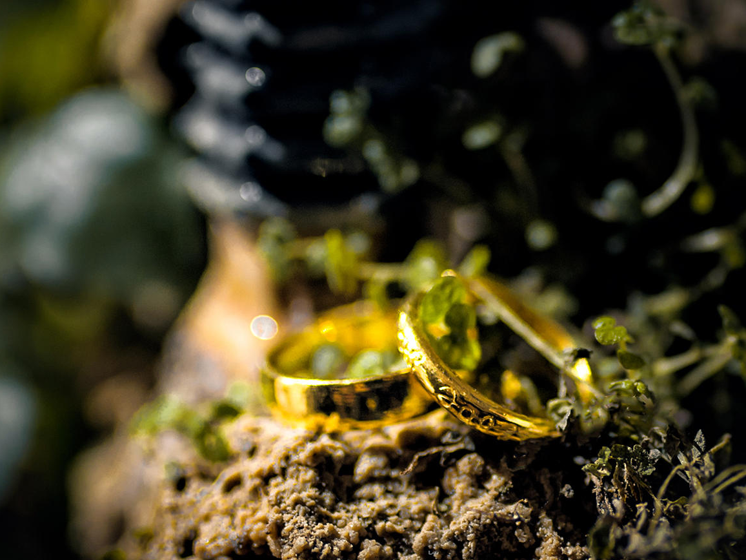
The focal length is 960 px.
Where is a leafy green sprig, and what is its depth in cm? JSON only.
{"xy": [195, 420], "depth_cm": 10.4}
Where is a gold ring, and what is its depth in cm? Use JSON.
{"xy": [467, 394], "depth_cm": 8.9}
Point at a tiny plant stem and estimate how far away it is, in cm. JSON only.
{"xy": [686, 148], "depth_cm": 10.5}
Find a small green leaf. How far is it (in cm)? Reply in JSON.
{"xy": [340, 263], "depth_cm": 11.3}
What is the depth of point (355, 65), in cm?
11.2
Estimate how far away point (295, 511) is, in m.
0.091
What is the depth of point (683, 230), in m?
0.112
